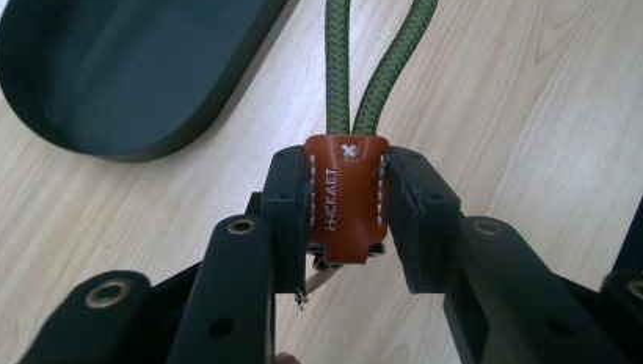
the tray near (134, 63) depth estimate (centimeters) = 25.2
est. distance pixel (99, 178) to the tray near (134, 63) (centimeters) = 8.8
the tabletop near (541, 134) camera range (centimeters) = 23.5
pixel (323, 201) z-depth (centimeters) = 9.5
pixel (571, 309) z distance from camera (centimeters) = 5.3
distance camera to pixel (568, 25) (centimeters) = 24.2
